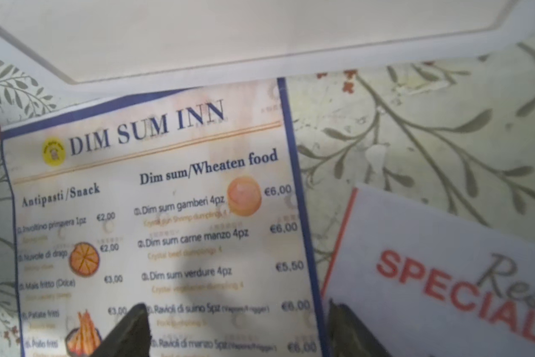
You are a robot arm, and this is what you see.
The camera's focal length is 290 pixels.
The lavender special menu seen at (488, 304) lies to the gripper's right.
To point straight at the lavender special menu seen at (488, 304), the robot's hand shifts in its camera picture up.
